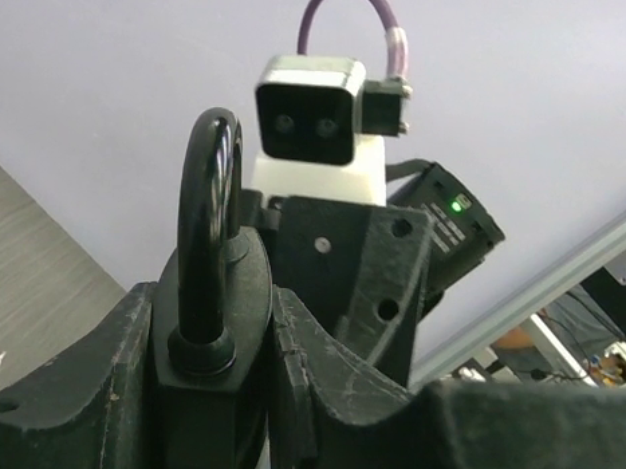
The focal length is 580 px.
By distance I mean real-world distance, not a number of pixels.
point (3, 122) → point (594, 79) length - 81.7 cm
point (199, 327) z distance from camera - 10.4 cm
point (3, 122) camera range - 81.6 cm
